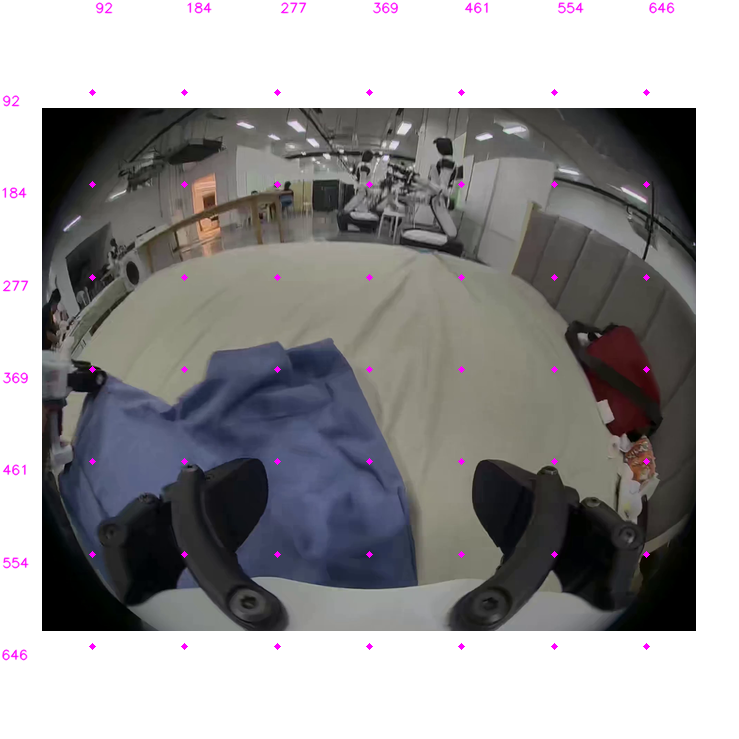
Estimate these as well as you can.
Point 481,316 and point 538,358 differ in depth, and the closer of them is point 538,358.
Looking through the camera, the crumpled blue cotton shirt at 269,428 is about 16.6cm away.
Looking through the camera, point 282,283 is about 37.1cm away.
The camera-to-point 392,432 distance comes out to 17.6cm.
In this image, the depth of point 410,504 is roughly 13.3cm.
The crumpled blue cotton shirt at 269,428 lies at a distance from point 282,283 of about 32.9cm.
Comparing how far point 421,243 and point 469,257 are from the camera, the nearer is point 421,243.
